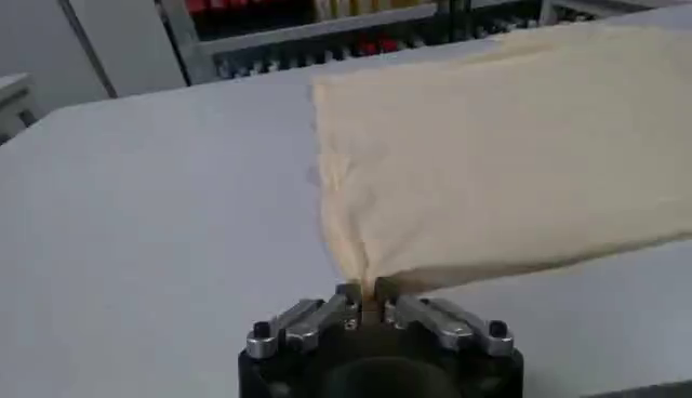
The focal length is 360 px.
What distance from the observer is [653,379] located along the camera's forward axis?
174 millimetres

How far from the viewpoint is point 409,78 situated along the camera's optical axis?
531 millimetres

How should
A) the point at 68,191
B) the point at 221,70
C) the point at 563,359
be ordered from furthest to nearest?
the point at 221,70 > the point at 68,191 > the point at 563,359

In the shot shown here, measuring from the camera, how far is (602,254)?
24.1cm

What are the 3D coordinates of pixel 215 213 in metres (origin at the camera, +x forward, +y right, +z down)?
(0.328, -0.121, 0.009)

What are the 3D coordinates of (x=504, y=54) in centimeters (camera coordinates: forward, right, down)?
(54.5, 24.2, -22.9)

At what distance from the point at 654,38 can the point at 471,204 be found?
0.499 metres

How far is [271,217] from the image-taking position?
31.2 cm

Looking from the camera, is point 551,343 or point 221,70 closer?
point 551,343

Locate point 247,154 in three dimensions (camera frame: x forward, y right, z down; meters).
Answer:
(0.410, -0.115, -0.057)

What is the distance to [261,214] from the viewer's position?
31.8 cm

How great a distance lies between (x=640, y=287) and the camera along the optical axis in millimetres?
215

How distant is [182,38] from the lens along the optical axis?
119.7cm

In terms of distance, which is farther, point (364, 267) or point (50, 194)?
point (50, 194)

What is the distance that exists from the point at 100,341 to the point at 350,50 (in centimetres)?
140.0

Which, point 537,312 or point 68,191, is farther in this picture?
point 68,191

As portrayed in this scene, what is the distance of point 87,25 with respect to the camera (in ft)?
5.515

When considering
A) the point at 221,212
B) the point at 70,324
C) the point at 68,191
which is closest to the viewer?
the point at 70,324

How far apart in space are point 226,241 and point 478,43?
1.835ft

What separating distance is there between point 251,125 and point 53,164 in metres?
0.257

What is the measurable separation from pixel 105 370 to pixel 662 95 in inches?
22.56

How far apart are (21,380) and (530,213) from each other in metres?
0.361

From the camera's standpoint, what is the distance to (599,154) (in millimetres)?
325
